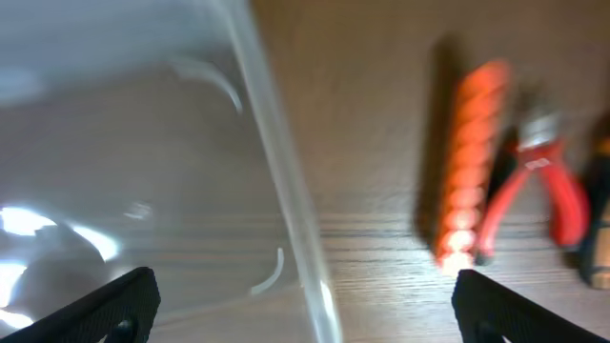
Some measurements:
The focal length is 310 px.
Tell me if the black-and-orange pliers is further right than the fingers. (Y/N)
Y.
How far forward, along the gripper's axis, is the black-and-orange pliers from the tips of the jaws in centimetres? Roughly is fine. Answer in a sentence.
Only counting the approach direction, the black-and-orange pliers are forward of the fingertip plane by 10 cm.
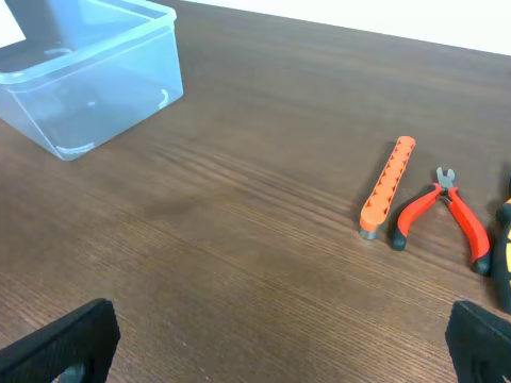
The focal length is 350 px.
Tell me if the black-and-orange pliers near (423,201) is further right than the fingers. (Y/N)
Y.
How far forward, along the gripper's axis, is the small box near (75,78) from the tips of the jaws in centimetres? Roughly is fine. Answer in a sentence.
Only counting the approach direction, the small box is forward of the fingertip plane by 25 cm.
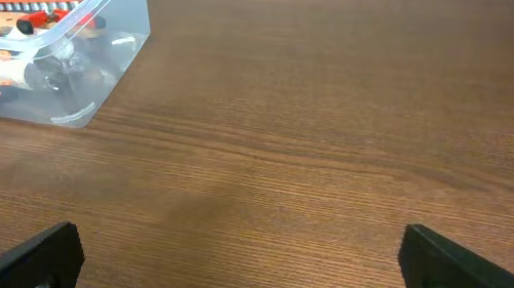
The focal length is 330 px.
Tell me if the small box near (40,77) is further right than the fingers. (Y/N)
N.
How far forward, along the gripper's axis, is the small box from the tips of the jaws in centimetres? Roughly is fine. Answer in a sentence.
Only counting the approach direction, the small box is forward of the fingertip plane by 17 cm.
